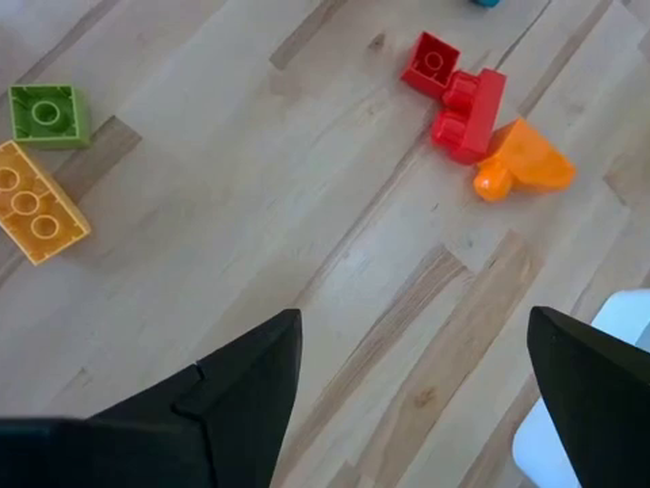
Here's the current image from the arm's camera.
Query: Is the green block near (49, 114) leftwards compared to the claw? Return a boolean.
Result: True
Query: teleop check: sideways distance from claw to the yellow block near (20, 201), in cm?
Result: 21.0 cm to the left
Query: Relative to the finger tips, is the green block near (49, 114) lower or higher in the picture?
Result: Higher
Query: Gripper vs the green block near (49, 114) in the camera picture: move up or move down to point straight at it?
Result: Up
